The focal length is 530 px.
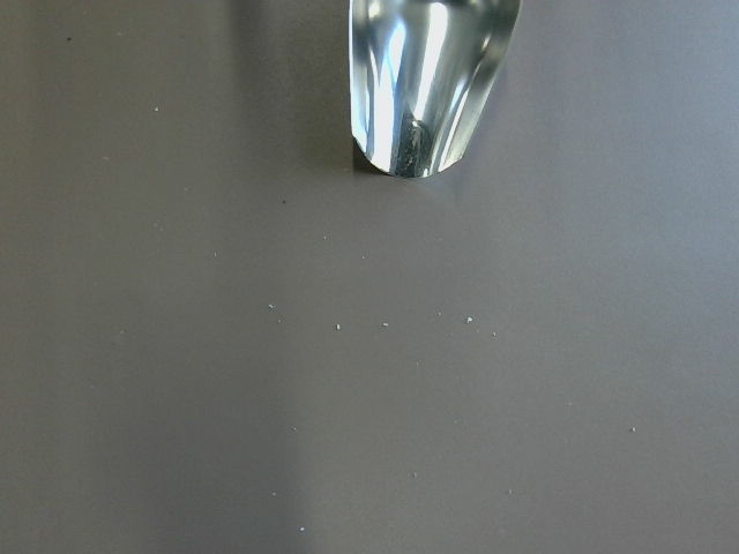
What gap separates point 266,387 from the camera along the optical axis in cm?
32.2

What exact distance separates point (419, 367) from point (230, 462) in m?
0.126

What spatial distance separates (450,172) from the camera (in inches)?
13.22

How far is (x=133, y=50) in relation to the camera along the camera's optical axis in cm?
33.2

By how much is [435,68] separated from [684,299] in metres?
0.212

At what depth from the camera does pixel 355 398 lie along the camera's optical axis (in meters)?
0.324

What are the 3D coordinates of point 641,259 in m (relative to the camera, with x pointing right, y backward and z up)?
(0.171, -0.338, 0.010)

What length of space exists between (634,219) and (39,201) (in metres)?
0.368

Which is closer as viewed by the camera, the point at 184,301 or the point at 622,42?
the point at 184,301

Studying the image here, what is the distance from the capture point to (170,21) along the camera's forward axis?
334mm

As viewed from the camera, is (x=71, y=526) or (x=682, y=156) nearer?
(x=71, y=526)

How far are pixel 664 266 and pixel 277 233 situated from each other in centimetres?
24.4

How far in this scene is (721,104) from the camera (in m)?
0.347

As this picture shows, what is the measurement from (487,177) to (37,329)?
11.37 inches

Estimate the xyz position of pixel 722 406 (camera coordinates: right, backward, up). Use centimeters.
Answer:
(22.1, -33.4, -8.3)

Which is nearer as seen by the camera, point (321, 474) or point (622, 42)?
point (321, 474)

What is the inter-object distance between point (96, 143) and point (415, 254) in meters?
0.207

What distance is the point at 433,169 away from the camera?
32.2 centimetres

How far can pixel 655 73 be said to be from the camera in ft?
1.136

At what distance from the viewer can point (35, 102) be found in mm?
327

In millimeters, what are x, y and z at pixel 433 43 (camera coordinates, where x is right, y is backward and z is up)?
(37, -318, 138)
